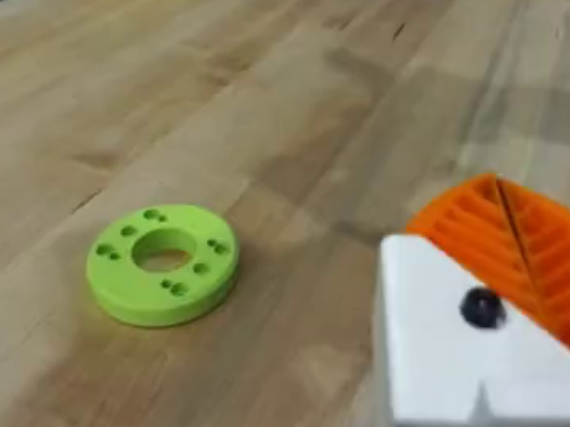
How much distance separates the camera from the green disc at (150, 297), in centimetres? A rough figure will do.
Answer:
The z-distance from the camera to the green disc at (150, 297) is 33 cm.
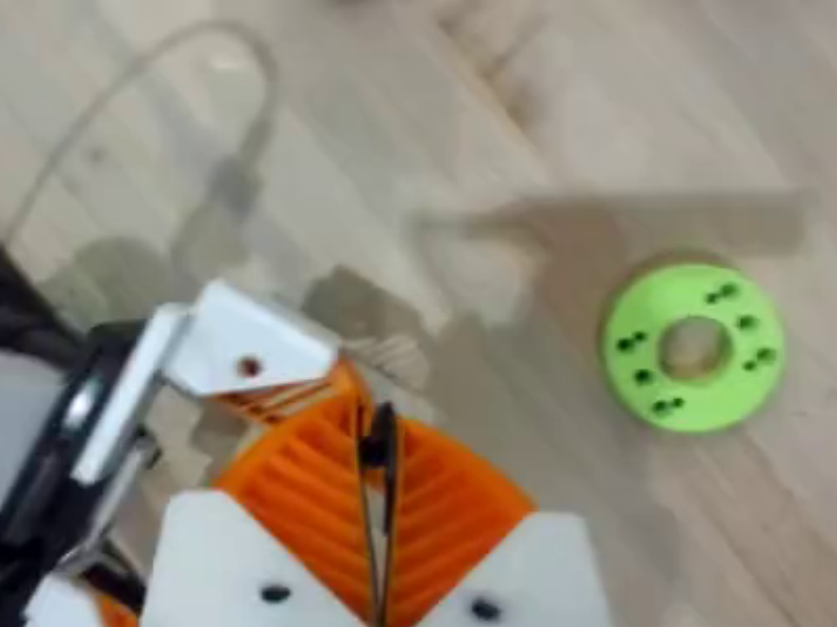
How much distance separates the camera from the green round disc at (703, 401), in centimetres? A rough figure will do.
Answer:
The z-distance from the camera to the green round disc at (703, 401) is 40 cm.
